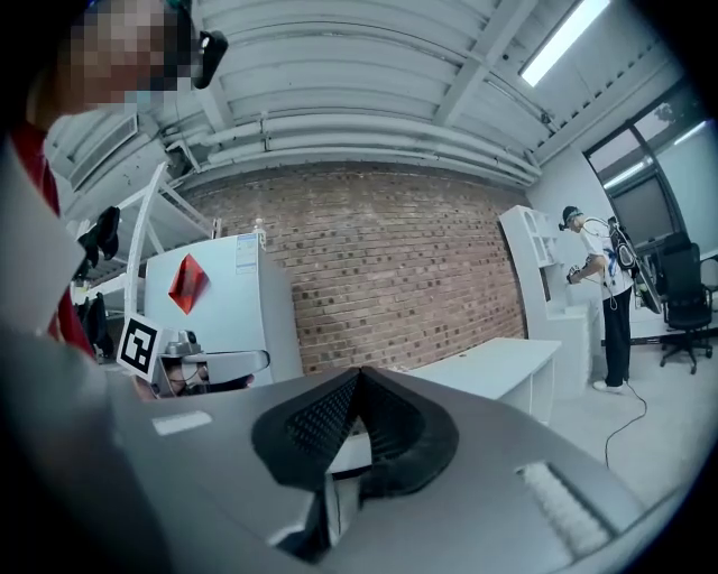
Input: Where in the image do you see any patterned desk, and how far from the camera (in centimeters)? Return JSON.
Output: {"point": null, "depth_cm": null}
Input: Point (380,260) is how far from point (355,237)? In centimeters, please. Round it. Return JSON.
Output: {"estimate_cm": 25}
Input: Along the viewing direction, how far away is the desk at (494,364)? In centimeters, please. Round it. Return JSON.
Output: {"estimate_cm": 81}
